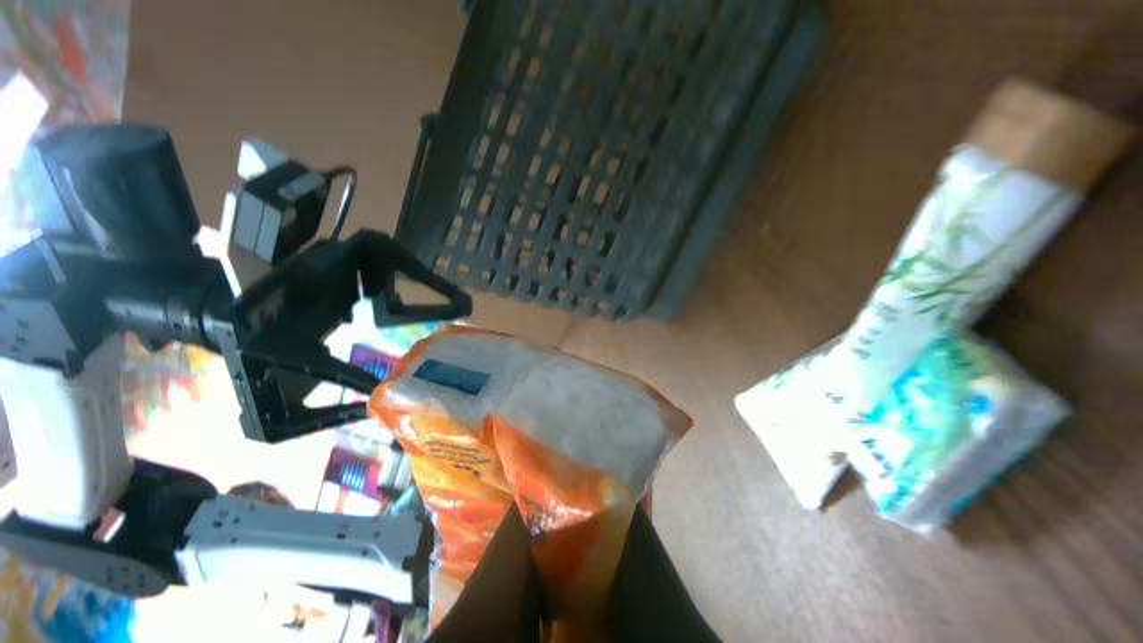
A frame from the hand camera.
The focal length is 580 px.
[request] From the image, estimate how long the pale green packet really is. (in mm) Just the number.
[reply] 75
